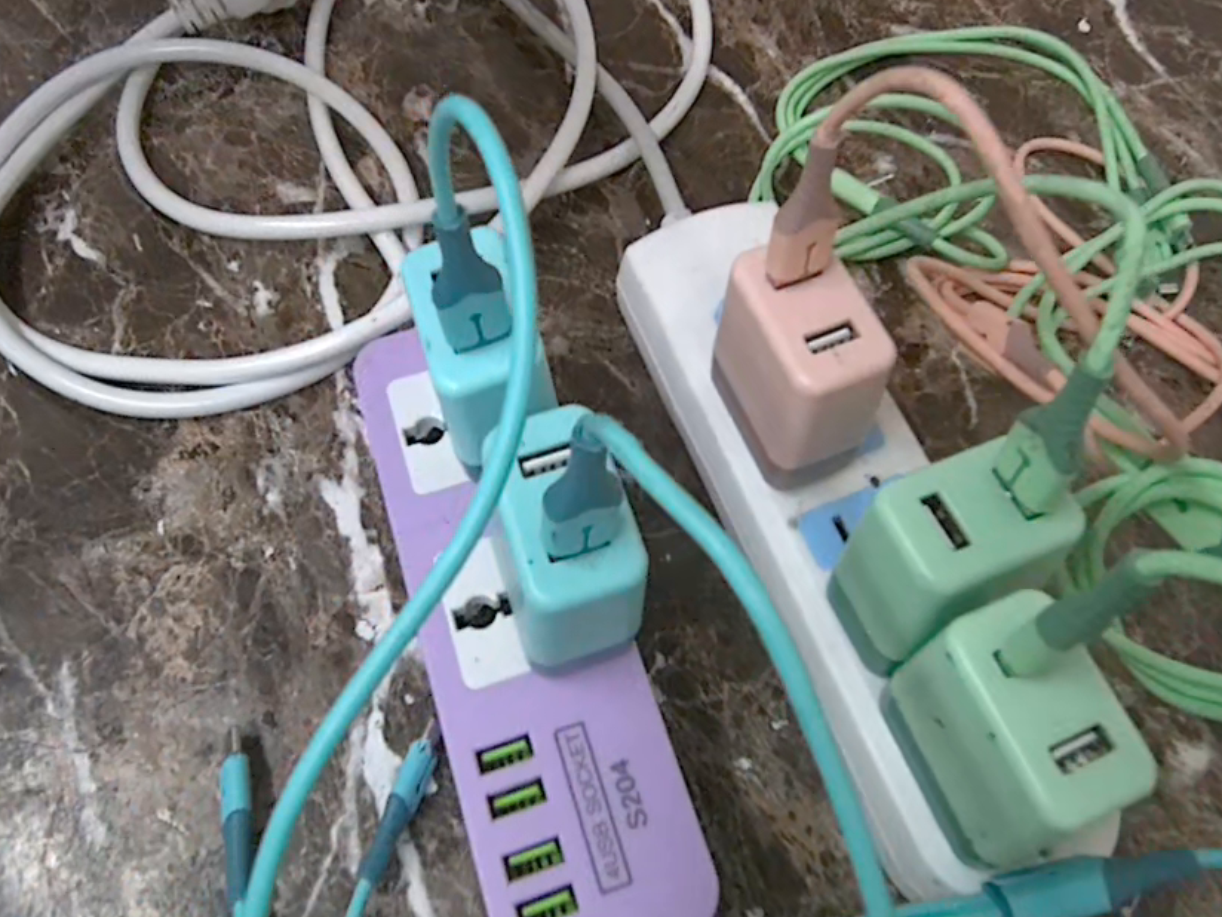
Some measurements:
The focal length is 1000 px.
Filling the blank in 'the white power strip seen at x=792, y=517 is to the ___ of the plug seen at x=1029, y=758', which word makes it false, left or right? Right
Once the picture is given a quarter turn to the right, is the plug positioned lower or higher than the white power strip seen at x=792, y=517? Lower
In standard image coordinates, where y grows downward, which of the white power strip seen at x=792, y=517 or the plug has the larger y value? The plug
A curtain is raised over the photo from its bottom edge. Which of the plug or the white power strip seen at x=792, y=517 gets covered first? The plug
